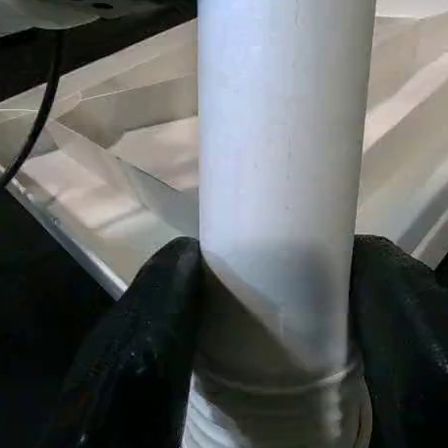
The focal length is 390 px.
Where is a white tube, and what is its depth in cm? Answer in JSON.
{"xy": [284, 47], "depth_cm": 7.4}
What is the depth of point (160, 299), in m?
0.07
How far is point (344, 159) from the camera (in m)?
0.08
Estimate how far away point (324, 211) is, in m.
0.08
